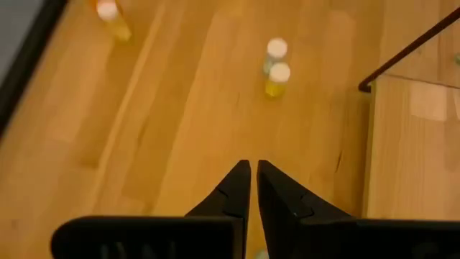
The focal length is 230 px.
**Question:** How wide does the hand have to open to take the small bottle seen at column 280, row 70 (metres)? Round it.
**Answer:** Best guess: 0.02 metres.

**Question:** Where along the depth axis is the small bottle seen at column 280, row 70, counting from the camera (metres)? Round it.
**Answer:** 0.30 metres.

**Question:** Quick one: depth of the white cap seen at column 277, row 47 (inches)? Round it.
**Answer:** It's 12 inches away.

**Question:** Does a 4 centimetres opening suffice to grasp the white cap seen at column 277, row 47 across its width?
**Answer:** yes

